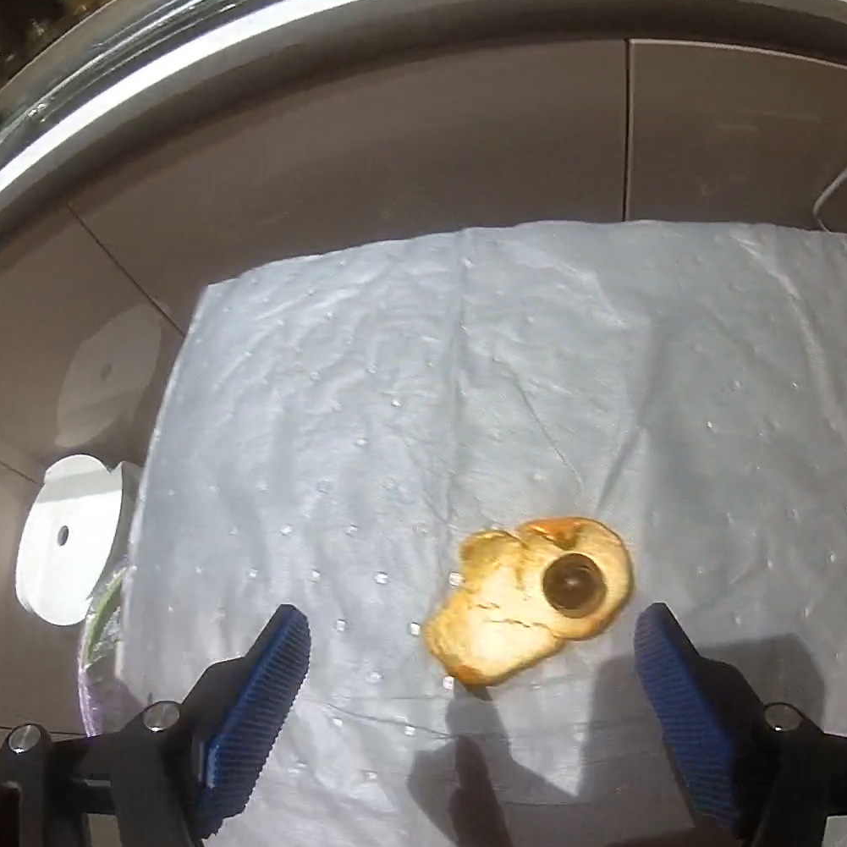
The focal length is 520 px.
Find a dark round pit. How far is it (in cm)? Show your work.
Pixel: (574, 585)
Edge pixels: (552, 564), (596, 608)
Size in the image = sqrt((596 - 552)^2 + (608 - 564)^2) = 62 px
Real size ≈ 2.4 cm
Depth = focal length * real size / size in the image = 520 * 2.4 / 62 = 20.1 cm
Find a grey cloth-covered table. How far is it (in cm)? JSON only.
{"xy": [767, 393], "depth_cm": 22.5}
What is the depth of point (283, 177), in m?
0.32
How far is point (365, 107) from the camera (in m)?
0.28
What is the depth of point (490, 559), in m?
0.20
